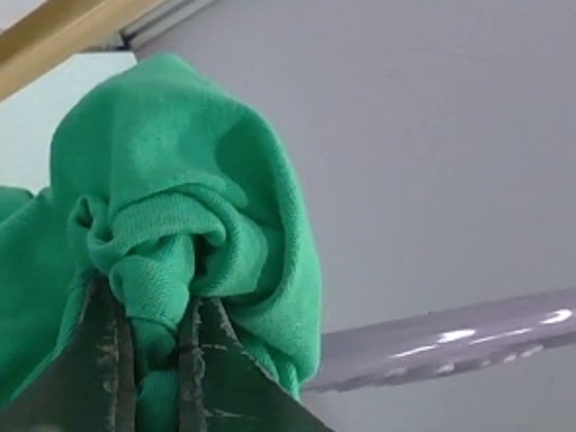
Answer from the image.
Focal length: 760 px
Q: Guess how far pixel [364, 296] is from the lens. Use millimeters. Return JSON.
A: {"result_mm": 964}
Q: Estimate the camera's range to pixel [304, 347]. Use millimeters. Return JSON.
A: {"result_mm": 142}
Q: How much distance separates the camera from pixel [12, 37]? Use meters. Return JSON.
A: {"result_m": 0.395}
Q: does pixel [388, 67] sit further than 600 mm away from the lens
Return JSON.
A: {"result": true}
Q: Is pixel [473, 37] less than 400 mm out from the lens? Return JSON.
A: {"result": false}
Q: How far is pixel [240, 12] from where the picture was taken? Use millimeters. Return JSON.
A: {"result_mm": 956}
